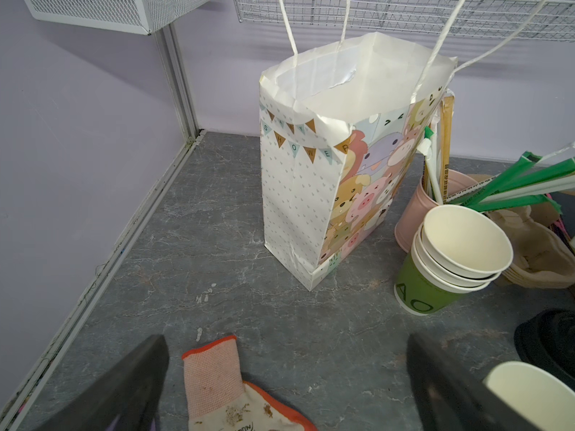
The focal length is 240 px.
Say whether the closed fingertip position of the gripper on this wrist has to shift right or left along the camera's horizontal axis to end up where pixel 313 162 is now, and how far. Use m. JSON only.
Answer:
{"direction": "right", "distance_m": 0.028}

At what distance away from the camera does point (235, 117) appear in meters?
0.658

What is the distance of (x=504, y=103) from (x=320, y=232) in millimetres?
594

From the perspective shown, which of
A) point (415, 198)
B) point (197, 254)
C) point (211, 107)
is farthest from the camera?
point (211, 107)

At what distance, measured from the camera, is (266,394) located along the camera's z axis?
276mm

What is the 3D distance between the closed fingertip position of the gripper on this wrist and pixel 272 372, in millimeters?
257

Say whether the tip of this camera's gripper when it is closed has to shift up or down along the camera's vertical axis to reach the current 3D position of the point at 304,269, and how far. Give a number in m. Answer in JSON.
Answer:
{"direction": "down", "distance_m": 0.023}

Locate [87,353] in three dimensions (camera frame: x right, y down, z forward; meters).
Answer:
(-0.267, 0.173, 0.316)

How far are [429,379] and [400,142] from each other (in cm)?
20.1

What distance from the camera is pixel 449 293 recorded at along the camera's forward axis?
0.292 meters

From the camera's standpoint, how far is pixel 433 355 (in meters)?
0.082

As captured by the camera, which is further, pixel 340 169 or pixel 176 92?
pixel 176 92

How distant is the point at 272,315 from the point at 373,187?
0.220 m

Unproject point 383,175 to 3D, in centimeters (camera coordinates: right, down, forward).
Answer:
(10.4, -4.1, 26.4)

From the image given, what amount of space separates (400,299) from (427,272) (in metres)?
0.099

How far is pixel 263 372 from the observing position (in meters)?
0.311

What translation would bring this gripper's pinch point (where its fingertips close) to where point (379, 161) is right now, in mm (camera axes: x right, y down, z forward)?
(90, -98, 137)

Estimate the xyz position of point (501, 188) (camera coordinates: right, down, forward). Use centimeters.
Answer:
(26.4, -3.2, 30.8)

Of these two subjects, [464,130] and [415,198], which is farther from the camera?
[464,130]

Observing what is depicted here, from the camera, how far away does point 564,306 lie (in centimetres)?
38.1

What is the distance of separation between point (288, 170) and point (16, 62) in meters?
0.356

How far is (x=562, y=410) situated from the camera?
226 mm

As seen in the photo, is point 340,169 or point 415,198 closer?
point 340,169

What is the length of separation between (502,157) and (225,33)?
2.441 feet

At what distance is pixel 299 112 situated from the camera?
0.199 metres

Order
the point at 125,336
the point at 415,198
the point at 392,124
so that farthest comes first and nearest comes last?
1. the point at 415,198
2. the point at 125,336
3. the point at 392,124

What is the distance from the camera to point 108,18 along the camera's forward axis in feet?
0.844
